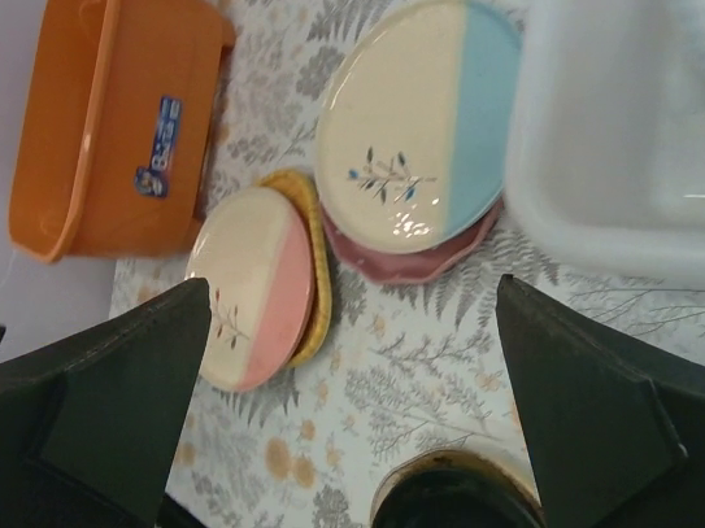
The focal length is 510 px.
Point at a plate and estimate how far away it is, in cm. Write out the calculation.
Location: (418, 101)
Edge pixels: (397, 253), (431, 1)
Apparent size = √((431 - 397)² + (253 - 1)²) = 254 px
Real size ≈ 20.6 cm
Depth = focal length · real size / apparent size = 510 · 20.6 / 254 = 41.4 cm
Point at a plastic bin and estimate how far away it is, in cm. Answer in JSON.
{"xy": [116, 130], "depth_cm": 55.4}
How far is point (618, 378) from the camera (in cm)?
7.9
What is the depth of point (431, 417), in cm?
39.7
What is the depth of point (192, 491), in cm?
60.7
